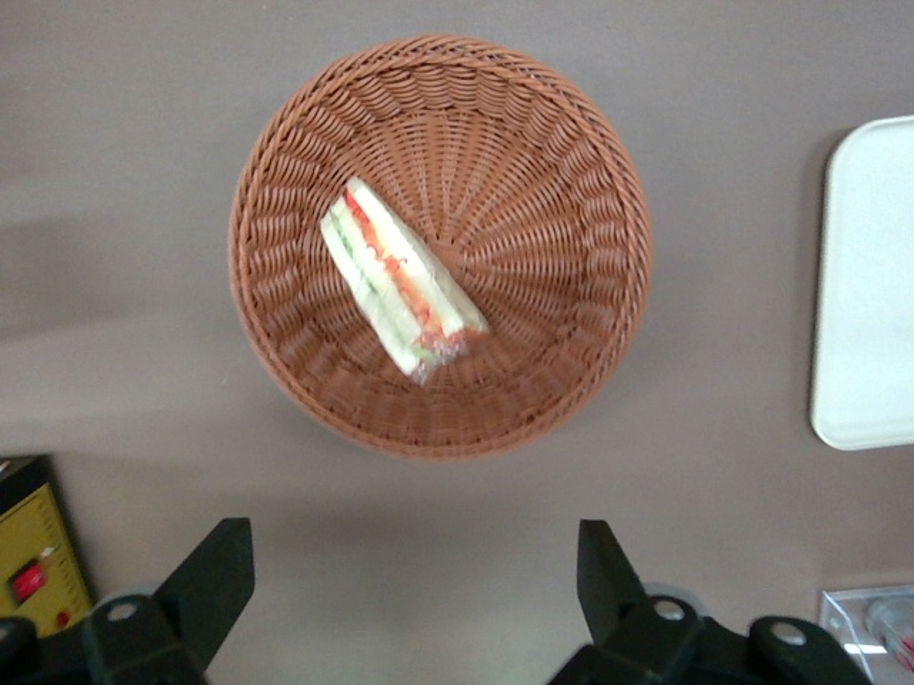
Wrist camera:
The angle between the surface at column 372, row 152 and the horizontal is 6 degrees.
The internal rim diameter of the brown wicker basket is 10.7 in.
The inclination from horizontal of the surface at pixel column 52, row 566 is 90 degrees.
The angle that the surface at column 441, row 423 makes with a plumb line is 36 degrees.
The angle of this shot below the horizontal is 74 degrees.
